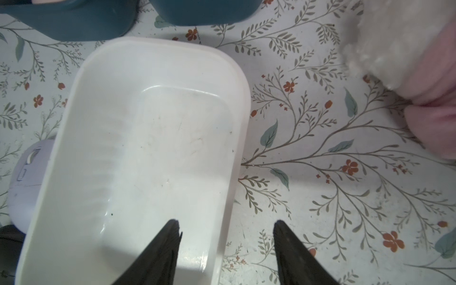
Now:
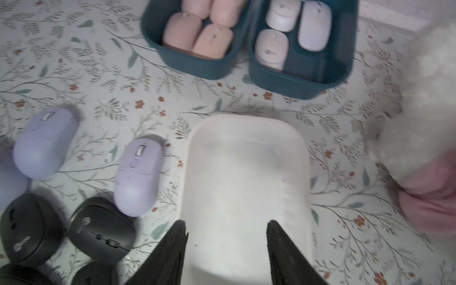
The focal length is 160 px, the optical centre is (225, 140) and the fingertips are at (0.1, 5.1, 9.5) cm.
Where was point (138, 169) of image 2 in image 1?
[27, 180]
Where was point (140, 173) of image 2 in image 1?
[29, 186]
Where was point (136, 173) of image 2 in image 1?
[24, 187]
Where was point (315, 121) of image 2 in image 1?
[263, 47]
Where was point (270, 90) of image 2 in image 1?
[193, 24]
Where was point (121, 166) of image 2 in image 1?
[11, 183]
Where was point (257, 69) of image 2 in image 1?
out of view
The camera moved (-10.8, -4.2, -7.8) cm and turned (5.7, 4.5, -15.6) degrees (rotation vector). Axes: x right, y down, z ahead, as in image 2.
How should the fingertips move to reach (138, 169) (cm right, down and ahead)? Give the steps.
In image 1: (27, 180)
Lens distortion: small
With the camera's turn undone = (27, 180) rotated by (-5.7, -4.5, 15.6) degrees = (-18, 138)
Disparity in x = -18 - 138 = -156 px
Pixels from centre = -18 - 225 = -243 px
Depth = (focal length * move right - pixels from centre * move ahead) / disparity = (160 * (-10.8) - (-243) * (-7.8)) / (-156) = (-1728 - 1895.4) / (-156) = -3623.4 / (-156) = 23.2 cm
Right of the camera: about -12.6 cm
Down from the camera: about 4.0 cm
Offset = (right, down, depth) - fingertips = (-12.6, 4.0, 23.2) - (0.1, 5.1, 9.5) = (-12.7, -1.1, 13.7) cm
Would closing now pinch that exact spot? no
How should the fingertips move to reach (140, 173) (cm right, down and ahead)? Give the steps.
In image 1: (29, 186)
Lens distortion: small
With the camera's turn undone = (29, 186) rotated by (-5.7, -4.5, 15.6) degrees = (-18, 145)
Disparity in x = -18 - 140 = -158 px
Pixels from centre = -18 - 225 = -243 px
Depth = (focal length * move right - pixels from centre * move ahead) / disparity = (160 * (-10.8) - (-243) * (-7.8)) / (-158) = (-1728 - 1895.4) / (-158) = -3623.4 / (-158) = 22.9 cm
Right of the camera: about -12.2 cm
Down from the camera: about 4.6 cm
Offset = (right, down, depth) - fingertips = (-12.2, 4.6, 22.9) - (0.1, 5.1, 9.5) = (-12.3, -0.5, 13.4) cm
Would closing now pinch that exact spot? no
